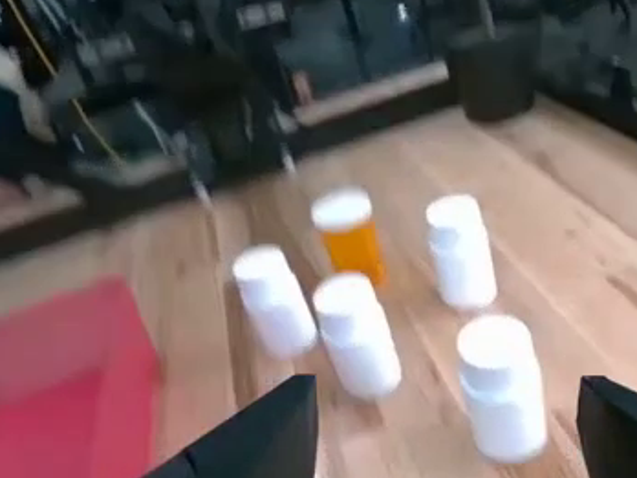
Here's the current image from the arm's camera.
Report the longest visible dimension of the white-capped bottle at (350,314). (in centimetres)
7.9 cm
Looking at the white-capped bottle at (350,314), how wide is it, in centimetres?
3.8 cm
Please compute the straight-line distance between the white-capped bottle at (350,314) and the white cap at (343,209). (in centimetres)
13.4 cm
